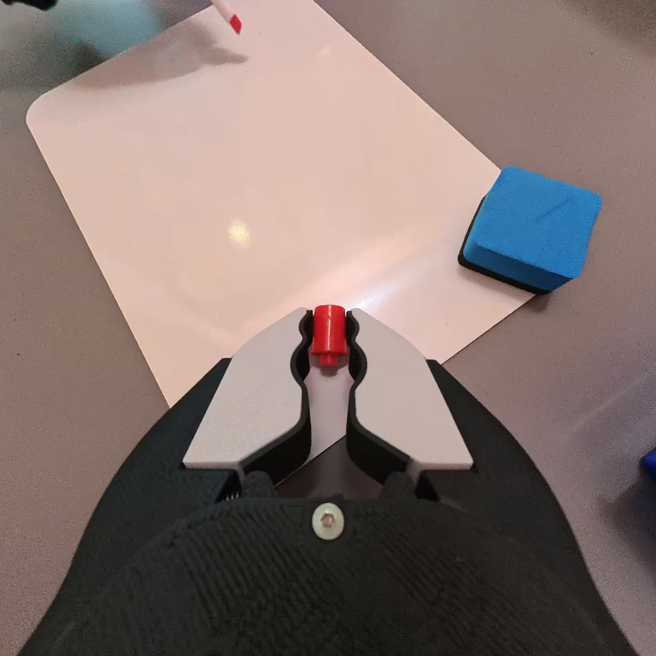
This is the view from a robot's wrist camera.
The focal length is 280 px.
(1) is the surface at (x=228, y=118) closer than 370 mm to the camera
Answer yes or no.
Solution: yes
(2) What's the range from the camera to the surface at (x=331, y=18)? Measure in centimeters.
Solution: 21.1 cm
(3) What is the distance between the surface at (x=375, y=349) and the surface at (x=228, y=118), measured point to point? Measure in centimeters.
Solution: 19.8 cm
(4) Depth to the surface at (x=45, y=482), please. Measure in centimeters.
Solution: 13.8 cm
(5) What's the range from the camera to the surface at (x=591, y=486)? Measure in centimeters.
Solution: 12.3 cm
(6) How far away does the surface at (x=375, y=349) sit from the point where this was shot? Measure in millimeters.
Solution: 99 mm
